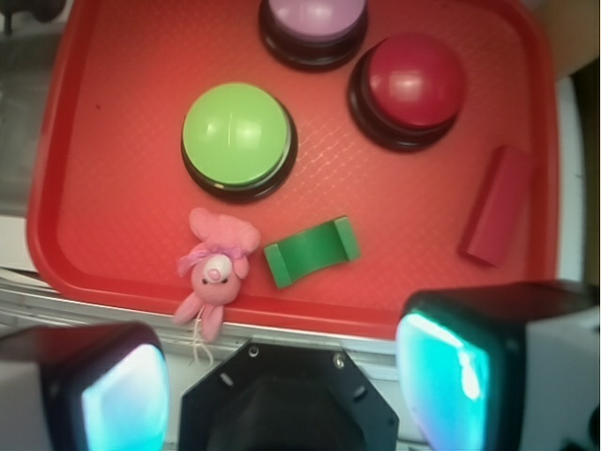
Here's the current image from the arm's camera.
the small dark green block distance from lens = 0.22 m
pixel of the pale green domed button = (x=237, y=140)
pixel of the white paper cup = White paper cup not found
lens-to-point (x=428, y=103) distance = 0.20 m
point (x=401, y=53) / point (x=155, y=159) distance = 0.19 m
